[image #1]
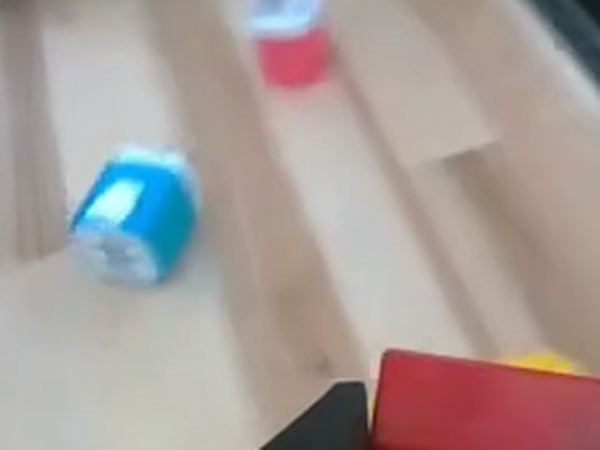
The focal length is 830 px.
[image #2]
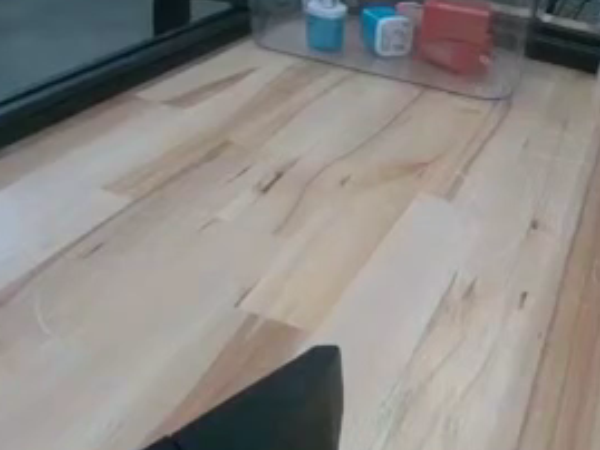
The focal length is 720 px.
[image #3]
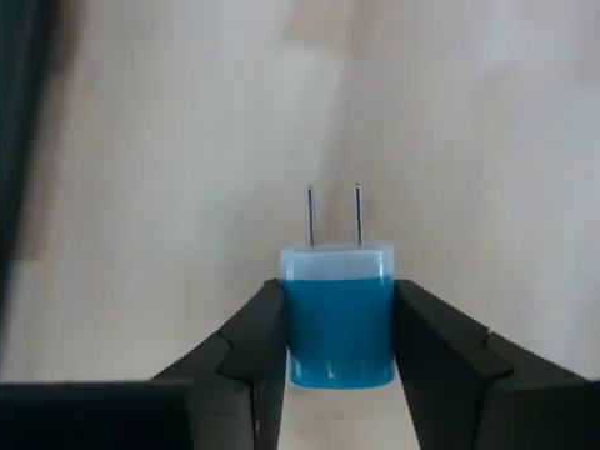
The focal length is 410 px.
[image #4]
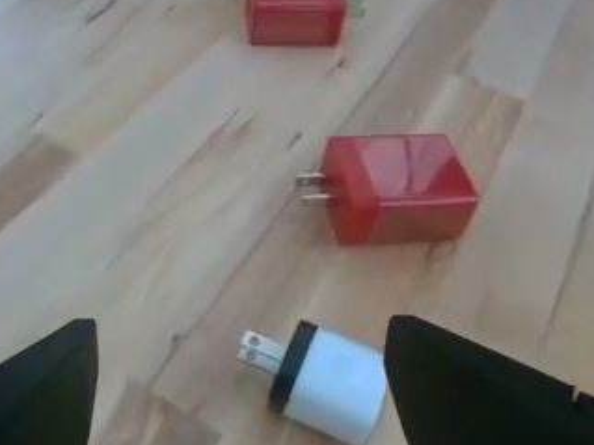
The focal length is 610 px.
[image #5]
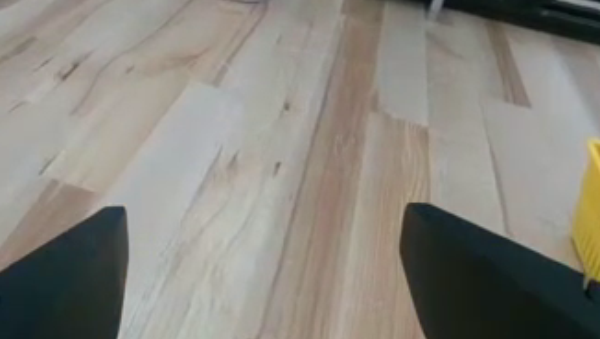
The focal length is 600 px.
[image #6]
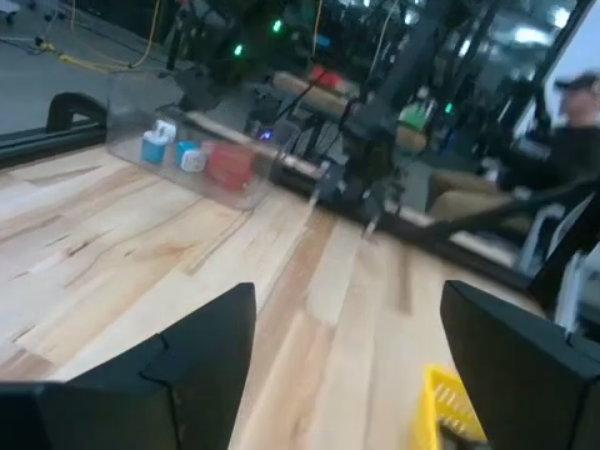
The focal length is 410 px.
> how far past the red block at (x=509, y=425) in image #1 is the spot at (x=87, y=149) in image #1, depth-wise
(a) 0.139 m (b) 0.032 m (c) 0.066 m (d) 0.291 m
(d)
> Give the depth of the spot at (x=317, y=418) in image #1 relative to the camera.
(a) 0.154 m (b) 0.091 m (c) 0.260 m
(b)
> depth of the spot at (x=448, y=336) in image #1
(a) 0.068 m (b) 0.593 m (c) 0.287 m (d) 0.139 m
(c)
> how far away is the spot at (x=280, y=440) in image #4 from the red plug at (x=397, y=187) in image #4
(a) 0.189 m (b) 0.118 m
(b)
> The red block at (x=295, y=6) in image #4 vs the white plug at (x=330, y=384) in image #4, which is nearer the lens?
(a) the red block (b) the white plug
(b)
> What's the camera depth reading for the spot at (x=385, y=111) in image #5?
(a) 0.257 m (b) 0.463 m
(b)
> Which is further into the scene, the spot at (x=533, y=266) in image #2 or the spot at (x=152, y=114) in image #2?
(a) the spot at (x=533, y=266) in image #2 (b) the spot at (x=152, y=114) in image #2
(b)
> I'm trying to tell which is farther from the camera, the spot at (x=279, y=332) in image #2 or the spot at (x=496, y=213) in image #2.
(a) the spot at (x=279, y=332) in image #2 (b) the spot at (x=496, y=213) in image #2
(b)
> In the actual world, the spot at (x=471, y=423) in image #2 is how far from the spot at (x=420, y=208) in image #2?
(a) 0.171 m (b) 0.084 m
(a)
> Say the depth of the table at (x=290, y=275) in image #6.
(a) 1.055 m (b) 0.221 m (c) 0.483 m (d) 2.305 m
(c)
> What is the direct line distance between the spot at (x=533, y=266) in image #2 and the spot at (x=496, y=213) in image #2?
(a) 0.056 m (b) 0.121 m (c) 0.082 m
(a)
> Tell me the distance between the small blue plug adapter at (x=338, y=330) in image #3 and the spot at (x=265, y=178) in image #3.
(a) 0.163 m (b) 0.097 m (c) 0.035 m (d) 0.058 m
(d)
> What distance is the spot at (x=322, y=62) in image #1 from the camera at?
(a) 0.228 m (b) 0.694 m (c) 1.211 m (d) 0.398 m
(d)
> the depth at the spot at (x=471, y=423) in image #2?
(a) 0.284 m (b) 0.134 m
(a)
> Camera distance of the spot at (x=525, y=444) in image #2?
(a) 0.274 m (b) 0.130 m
(a)
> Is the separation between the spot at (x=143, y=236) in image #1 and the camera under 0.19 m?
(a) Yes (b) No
(b)
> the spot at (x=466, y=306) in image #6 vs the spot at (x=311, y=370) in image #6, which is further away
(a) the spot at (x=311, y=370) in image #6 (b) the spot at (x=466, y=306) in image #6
(a)
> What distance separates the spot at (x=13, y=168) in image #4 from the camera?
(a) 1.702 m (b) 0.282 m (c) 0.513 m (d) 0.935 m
(b)
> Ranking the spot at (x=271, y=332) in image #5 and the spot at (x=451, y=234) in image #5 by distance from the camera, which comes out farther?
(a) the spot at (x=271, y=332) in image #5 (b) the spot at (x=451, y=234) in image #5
(a)
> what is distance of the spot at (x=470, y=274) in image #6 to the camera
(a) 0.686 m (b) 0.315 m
(a)
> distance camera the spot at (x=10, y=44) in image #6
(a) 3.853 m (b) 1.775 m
(a)
